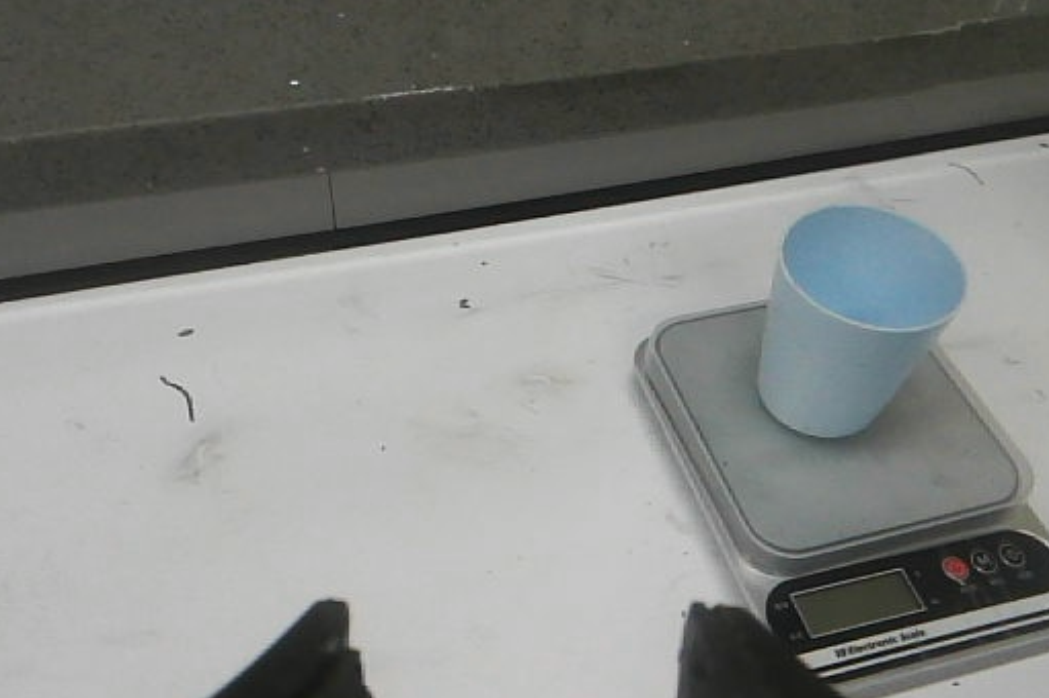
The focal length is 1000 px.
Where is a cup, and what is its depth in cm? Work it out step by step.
Pixel: (869, 284)
Edge pixels: (770, 408), (911, 220)
Size in the image = √((911 − 770)² + (408 − 220)²) = 235 px
Physical size ≈ 9.9 cm
Distance from the camera = focal length × physical size / size in the image = 1000 × 9.9 / 235 = 42.1 cm
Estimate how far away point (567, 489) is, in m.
0.478
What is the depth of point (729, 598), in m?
0.448
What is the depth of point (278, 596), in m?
0.433
